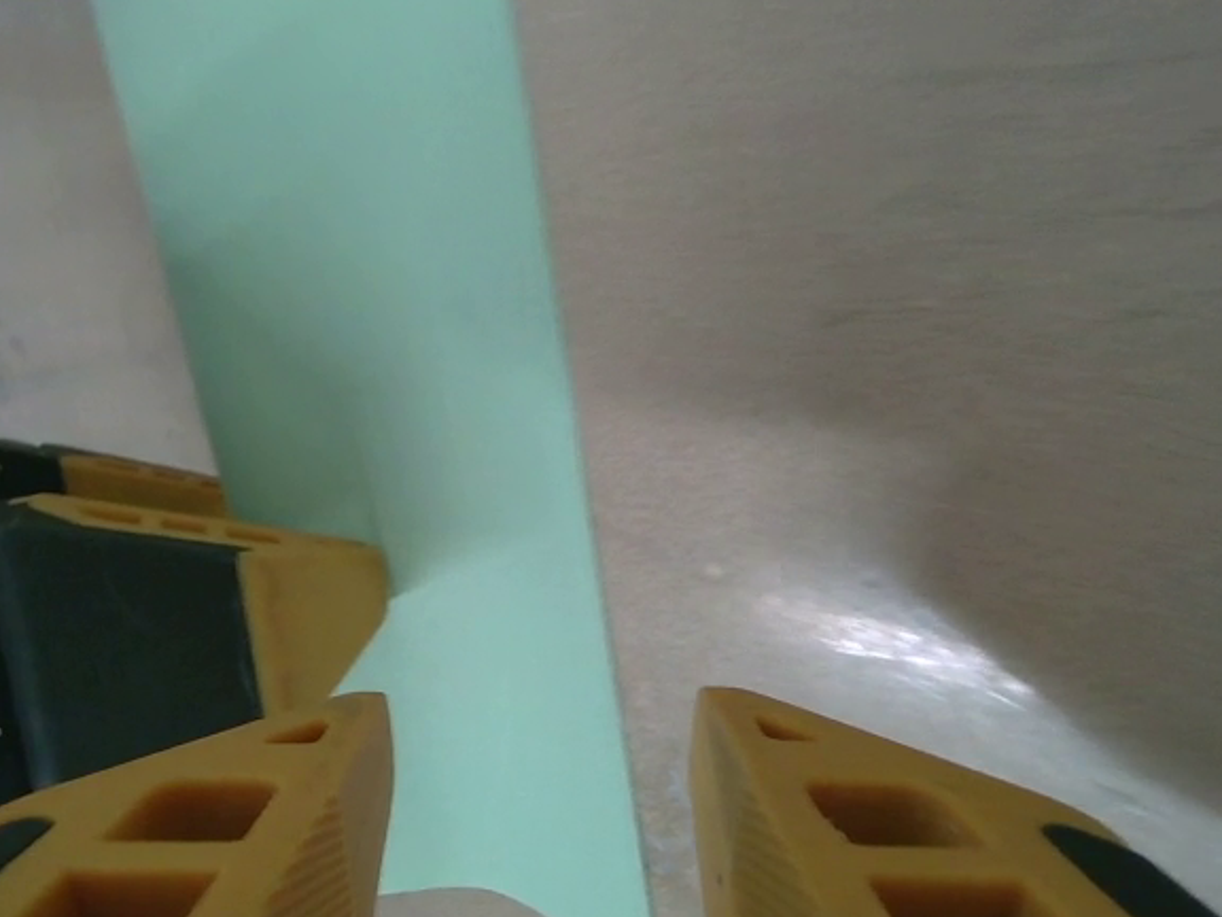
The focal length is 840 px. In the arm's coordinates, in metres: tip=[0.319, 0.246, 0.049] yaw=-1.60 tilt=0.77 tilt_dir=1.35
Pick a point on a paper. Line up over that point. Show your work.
Paper: at (319, 75)
Going straight down, the gripper lands at: (728, 600)
Offset right in the image ≈ -0.091 m
Offset up in the image ≈ 0.074 m
Image right, in the arm's axes = (cos(yaw), sin(yaw)) = (cos(-1.60), sin(-1.60)) = (-0.029, -1.000)
Image up, in the arm's axes = (-sin(yaw), cos(yaw)) = (1.000, -0.029)
Move = offset right * image right + offset up * image up = -0.091 * (-0.029, -1.000) + 0.074 * (1.000, -0.029) = (0.077, 0.089) m
New position = tip + move = (0.319, 0.246) + (0.077, 0.089) = (0.396, 0.335) m
Length of the move = sqrt(0.077^2 + 0.089^2) = 0.118 m
Lined up already (within 0.02 m)? 0.118 >= 0.02, so no
